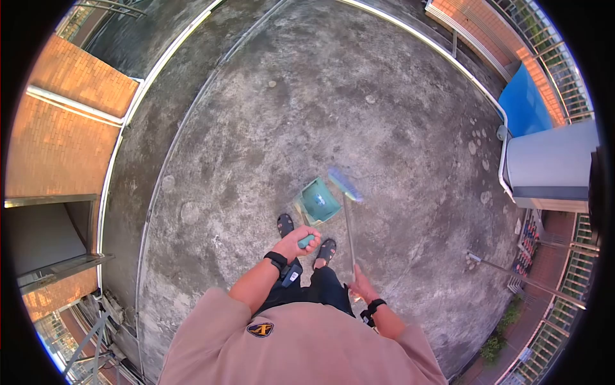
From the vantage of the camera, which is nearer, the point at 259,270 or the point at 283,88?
the point at 259,270

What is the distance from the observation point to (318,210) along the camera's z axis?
3.983ft

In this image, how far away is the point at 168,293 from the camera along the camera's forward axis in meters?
1.233

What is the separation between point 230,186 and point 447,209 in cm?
158.5

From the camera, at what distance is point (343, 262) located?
1235 millimetres

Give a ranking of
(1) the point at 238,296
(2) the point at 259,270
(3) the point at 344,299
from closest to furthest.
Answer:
(1) the point at 238,296
(2) the point at 259,270
(3) the point at 344,299

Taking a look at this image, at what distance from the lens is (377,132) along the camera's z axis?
3.940ft

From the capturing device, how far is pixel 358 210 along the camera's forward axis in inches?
48.18

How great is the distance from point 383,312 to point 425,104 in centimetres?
143.9

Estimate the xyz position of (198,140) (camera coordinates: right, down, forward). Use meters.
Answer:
(-0.758, -0.396, 1.223)

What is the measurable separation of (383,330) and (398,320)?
0.171 feet

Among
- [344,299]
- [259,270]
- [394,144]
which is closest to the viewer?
[259,270]

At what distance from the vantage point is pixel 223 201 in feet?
4.060

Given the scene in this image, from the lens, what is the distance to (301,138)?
1.225m

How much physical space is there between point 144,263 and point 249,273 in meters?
1.572

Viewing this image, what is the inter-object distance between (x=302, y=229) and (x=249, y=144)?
885 mm

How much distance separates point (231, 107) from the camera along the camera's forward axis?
3.965ft

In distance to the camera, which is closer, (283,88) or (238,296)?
(238,296)

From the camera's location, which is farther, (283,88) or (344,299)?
(283,88)

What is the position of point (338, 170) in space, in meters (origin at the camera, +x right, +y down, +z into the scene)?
(0.210, -0.156, 1.200)

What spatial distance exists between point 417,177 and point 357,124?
1.839ft

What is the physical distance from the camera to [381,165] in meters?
1.213

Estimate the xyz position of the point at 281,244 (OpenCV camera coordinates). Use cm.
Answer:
(-6.0, 12.6, 50.0)
